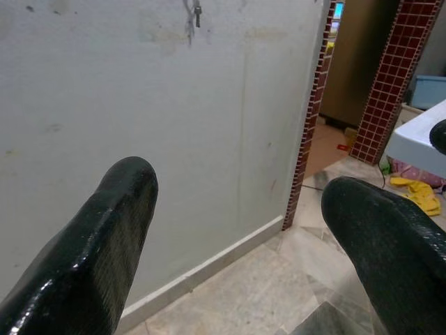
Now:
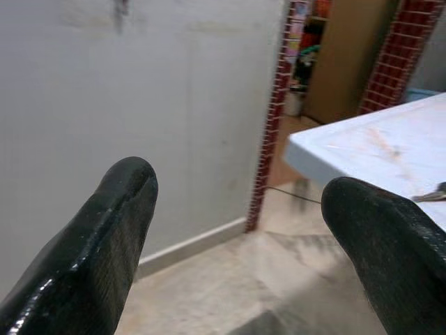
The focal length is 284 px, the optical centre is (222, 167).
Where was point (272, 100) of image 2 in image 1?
[311, 99]
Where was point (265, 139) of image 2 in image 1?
[303, 137]
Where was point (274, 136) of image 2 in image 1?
[311, 133]
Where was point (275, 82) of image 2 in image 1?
[314, 81]
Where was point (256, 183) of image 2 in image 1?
[294, 181]
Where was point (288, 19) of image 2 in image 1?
[328, 20]
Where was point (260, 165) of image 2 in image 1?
[297, 162]
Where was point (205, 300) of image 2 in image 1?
[264, 300]
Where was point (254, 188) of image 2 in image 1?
[291, 185]
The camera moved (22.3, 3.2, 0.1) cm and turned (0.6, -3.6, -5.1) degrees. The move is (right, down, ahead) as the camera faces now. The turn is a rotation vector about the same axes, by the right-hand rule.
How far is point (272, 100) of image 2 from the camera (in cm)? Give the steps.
In image 1: (311, 99)
Lens distortion: small
Without the rotation = (311, 99) rotated by (-0.6, 3.6, 5.1) degrees = (337, 110)
Disparity in x = 337 - 272 = 65 px
Pixels from centre = 337 - 222 = 115 px
Depth = (focal length * move right - pixels from centre * move ahead) / disparity = (284 * 22.3 - 115 * 0.1) / 65 = (6333.2 - 11.5) / 65 = 6321.7 / 65 = 97.3 cm
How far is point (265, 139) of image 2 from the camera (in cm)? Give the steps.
In image 1: (303, 137)
Lens distortion: small
Without the rotation = (303, 137) rotated by (-0.6, 3.6, 5.1) degrees = (325, 148)
Disparity in x = 325 - 265 = 60 px
Pixels from centre = 325 - 222 = 103 px
Depth = (focal length * move right - pixels from centre * move ahead) / disparity = (284 * 22.3 - 103 * 0.1) / 60 = (6333.2 - 10.3) / 60 = 6322.9 / 60 = 105.4 cm
